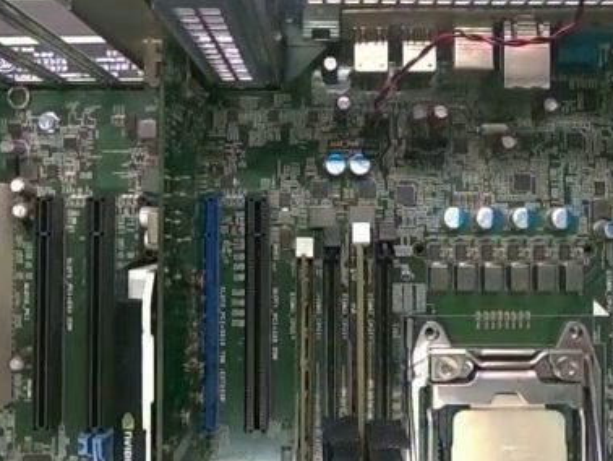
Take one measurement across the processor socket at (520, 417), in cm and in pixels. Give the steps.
Real size ≈ 7.4 cm
Opposite edges: (411, 417), (602, 417)
Apparent size = 602 - 411 = 191 px
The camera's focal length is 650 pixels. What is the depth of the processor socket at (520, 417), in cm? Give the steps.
Distance from the camera = focal length * real size / apparent size = 650 * 7.4 / 191 = 25.2 cm
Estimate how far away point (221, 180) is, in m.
0.254
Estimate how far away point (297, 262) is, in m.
0.234
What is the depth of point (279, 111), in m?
0.255
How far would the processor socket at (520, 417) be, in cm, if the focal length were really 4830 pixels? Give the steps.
Distance from the camera = focal length * real size / apparent size = 4830 * 7.4 / 191 = 187.1 cm
